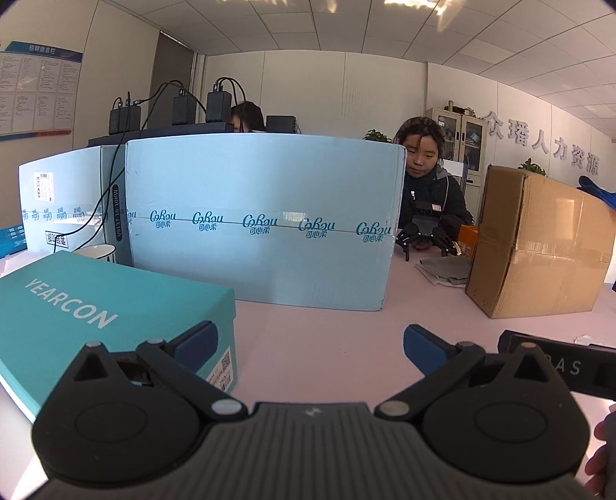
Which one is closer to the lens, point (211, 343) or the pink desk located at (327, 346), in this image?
Point (211, 343).
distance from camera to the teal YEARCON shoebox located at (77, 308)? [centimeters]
18.4 centimeters.
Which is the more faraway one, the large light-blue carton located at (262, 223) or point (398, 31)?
Point (398, 31).
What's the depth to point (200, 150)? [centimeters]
38.8 centimeters.
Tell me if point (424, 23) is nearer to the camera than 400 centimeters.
Yes.
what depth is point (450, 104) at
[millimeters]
2922 millimeters.
